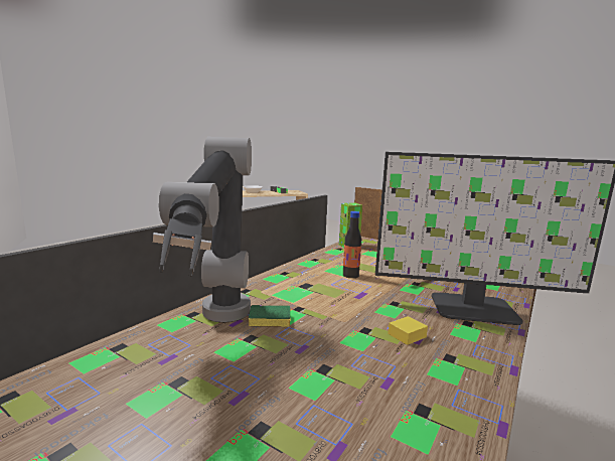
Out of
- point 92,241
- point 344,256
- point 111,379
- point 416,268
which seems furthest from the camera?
point 344,256

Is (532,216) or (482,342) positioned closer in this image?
(482,342)

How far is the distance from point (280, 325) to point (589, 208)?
867mm

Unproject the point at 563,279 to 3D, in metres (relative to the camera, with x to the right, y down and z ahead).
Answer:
(0.710, 0.136, 1.028)

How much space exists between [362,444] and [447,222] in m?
0.66

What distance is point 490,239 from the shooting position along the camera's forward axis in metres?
1.03

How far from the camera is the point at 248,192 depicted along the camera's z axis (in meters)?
2.86

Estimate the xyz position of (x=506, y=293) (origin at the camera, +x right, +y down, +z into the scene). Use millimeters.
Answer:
(655, 207, 1216)

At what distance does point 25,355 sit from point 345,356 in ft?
2.52

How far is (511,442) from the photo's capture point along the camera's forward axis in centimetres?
171.1

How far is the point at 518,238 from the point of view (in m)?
1.02

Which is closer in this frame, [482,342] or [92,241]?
[482,342]

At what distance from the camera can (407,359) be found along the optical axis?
2.672ft

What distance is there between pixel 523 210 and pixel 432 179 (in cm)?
25.8

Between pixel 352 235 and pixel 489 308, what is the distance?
1.545ft

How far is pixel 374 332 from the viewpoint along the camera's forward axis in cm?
92.7

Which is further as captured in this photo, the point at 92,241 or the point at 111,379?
the point at 92,241

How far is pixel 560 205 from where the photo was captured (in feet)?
3.24

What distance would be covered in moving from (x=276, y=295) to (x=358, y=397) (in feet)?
1.62

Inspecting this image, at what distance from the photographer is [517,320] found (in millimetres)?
1002

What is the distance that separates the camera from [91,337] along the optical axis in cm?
101.2

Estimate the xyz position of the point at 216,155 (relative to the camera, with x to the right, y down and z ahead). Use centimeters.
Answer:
(-22.2, -18.4, 90.3)

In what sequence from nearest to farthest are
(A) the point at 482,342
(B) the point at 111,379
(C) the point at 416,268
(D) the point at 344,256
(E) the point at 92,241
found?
(B) the point at 111,379
(A) the point at 482,342
(E) the point at 92,241
(C) the point at 416,268
(D) the point at 344,256
